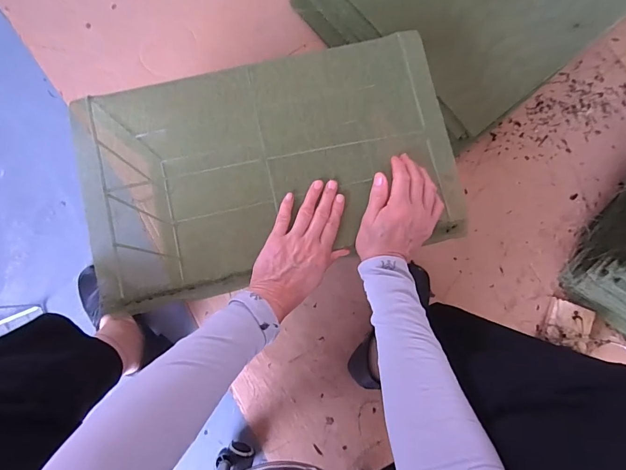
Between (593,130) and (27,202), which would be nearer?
(27,202)

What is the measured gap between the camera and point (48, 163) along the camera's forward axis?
0.714 metres

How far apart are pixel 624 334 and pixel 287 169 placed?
719 mm

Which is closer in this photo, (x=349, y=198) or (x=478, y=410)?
(x=478, y=410)

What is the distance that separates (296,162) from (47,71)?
2.124 ft

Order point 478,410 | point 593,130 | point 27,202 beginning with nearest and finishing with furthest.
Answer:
point 478,410, point 27,202, point 593,130

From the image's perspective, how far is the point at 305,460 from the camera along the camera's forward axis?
2.181 feet

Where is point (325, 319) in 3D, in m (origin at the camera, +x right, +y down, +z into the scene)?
(0.022, 0.160, 0.699)

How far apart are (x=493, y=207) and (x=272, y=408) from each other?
57.5 centimetres

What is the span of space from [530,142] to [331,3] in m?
0.494

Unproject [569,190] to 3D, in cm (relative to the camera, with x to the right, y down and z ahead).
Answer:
(51.0, -8.9, 75.4)

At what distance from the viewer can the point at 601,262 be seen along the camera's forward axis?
2.127 feet

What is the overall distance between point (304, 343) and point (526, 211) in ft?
1.661

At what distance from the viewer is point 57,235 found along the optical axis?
27.63 inches

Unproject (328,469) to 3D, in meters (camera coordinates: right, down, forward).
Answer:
(0.028, 0.422, 0.662)

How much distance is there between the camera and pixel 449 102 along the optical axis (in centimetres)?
71.8

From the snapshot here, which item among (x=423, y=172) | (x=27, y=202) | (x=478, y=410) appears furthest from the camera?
(x=27, y=202)

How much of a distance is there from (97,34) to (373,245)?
752 millimetres

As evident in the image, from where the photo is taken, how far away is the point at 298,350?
691 mm

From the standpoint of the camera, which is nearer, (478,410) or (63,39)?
(478,410)

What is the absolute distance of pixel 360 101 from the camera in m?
0.477

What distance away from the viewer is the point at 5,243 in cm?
69.3

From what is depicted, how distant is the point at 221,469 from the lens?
0.585m
